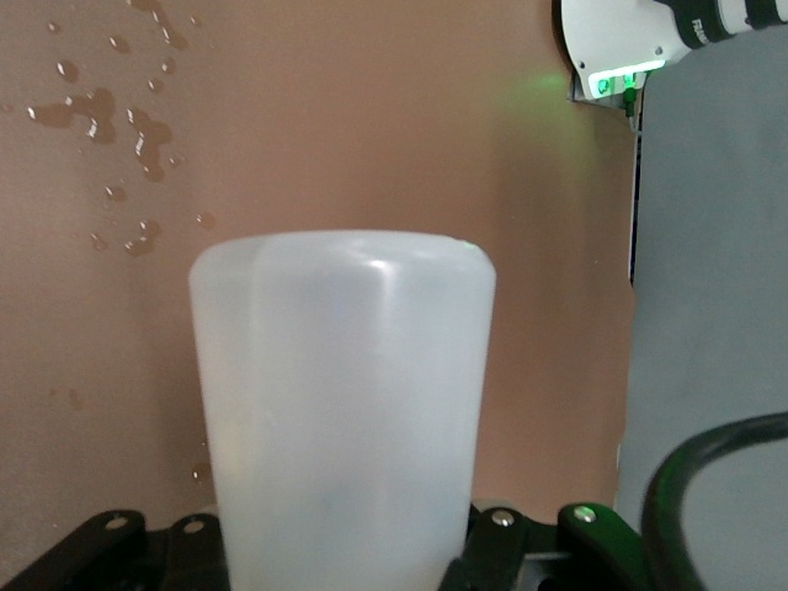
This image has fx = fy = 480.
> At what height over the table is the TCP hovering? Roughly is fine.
About 183 mm
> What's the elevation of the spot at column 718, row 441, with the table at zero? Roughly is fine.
About 274 mm
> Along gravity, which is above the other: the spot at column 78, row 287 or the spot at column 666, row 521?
The spot at column 666, row 521
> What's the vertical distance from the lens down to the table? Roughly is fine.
About 302 mm
